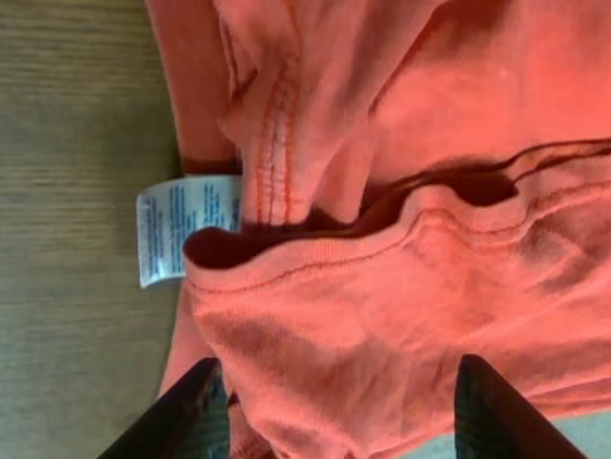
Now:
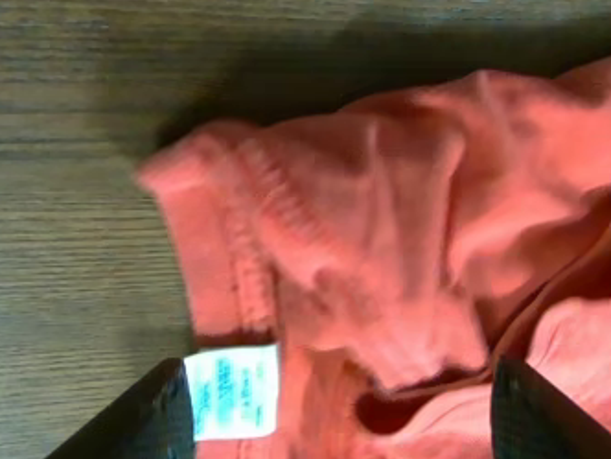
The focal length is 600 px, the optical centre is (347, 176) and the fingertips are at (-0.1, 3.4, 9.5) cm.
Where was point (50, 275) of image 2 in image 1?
[29, 72]
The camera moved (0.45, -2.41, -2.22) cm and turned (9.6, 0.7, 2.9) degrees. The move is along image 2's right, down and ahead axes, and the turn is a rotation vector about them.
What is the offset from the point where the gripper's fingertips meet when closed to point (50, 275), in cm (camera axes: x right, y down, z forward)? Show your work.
Match in image 1: (29, 72)
Lens distortion: small
Corrected for the turn = (29, 72) rotated by (-9.6, -0.7, -2.9) degrees = (21, 189)
Shift in y = 189 − 275 = -86 px
Pixels from centre = 189 − 176 = 13 px
Depth = (focal length × move down − pixels from centre × move ahead) ÷ shift = (600 × (-2.41) − 13 × (-2.22)) ÷ (-86) = (-1446 − (-28.86)) ÷ (-86) = -1417.14 ÷ (-86) = 16.5 cm
Right of the camera = (x − centre x) × depth ÷ focal length = (50 − 347) × 16.5 ÷ 600 = -8.2 cm
Down from the camera = (y − centre y) × depth ÷ focal length = (275 − 176) × 16.5 ÷ 600 = 2.7 cm
Offset = (right, down, depth) − fingertips = (-8.2, 2.7, 16.5) − (-0.1, 3.4, 9.5) = (-8.1, -0.7, 7.0) cm
Between the fingers? no
